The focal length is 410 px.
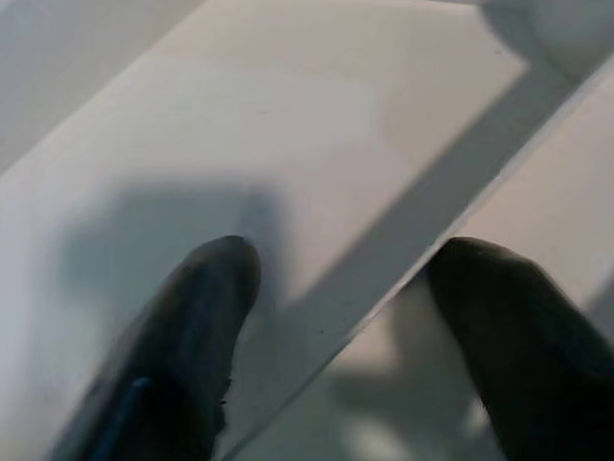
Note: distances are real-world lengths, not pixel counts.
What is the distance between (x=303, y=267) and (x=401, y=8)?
9.2 centimetres

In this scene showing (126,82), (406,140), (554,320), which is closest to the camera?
(554,320)

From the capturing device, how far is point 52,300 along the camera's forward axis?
0.426ft

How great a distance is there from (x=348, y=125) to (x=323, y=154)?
0.47 inches

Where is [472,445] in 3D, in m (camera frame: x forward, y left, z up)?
(0.086, -0.035, -0.046)

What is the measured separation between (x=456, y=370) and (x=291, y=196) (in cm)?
6.4

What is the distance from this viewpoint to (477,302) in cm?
8.0

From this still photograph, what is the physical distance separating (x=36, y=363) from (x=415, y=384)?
0.110 m

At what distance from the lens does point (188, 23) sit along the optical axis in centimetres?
17.0

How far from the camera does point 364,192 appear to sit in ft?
0.378

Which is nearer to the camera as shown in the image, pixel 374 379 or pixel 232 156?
pixel 374 379

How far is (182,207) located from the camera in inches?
5.18

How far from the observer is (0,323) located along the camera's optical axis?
0.425ft

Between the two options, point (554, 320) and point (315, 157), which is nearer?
point (554, 320)

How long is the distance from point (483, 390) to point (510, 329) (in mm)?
16

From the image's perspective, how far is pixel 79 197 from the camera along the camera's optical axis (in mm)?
145

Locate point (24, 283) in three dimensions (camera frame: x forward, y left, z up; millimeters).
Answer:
(134, 93, -17)

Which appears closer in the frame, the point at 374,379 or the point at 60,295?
the point at 374,379

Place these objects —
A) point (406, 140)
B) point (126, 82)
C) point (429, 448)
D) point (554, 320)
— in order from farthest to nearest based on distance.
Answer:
point (126, 82) > point (406, 140) > point (429, 448) > point (554, 320)

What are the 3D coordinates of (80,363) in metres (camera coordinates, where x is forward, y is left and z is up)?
(0.119, 0.066, -0.039)

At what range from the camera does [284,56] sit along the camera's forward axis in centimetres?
14.5

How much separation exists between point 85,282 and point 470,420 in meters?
0.117

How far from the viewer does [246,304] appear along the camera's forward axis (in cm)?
8.9
